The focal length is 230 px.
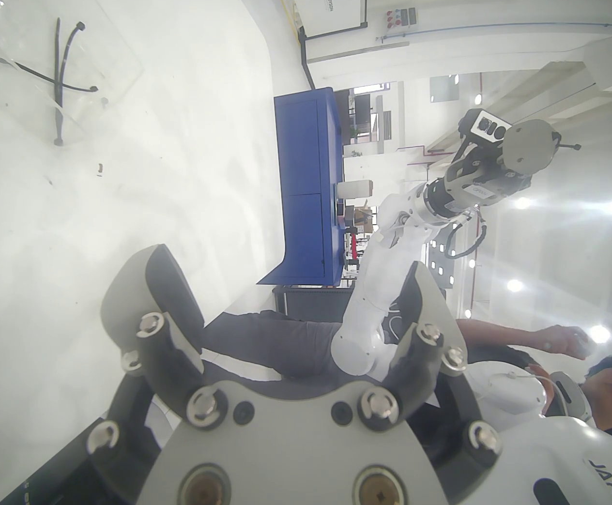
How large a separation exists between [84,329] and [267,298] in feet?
6.819

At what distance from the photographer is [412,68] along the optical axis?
3.926 metres

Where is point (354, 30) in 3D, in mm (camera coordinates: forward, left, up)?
(3588, -787, 3597)

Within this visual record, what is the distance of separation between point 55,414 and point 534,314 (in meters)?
6.562

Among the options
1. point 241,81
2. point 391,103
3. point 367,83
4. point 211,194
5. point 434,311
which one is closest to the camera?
point 434,311

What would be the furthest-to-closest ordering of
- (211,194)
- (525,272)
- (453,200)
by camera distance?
(525,272) → (211,194) → (453,200)

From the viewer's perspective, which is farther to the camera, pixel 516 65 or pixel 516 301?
pixel 516 301

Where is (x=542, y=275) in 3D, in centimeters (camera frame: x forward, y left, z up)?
(439.1, -461.7, -45.5)

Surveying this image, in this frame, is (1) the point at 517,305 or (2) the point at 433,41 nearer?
(2) the point at 433,41

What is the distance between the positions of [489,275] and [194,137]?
7.083 m

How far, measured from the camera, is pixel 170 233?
0.274 meters

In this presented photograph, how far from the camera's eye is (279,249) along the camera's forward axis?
676 mm

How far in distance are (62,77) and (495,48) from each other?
217.98 inches

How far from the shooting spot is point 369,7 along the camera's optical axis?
337.5 cm

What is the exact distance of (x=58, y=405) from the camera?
15.2cm

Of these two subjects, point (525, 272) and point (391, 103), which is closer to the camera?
point (525, 272)

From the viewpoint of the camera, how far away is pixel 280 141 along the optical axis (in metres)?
0.721

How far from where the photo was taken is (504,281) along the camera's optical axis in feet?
17.142

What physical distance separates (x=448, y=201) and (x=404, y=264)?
13.5 cm

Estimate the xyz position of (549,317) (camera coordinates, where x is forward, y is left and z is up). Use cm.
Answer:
(419.3, -460.3, -123.4)

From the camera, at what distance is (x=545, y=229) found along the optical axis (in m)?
4.332

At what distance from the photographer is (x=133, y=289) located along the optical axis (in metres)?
0.081

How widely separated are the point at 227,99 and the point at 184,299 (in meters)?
0.438
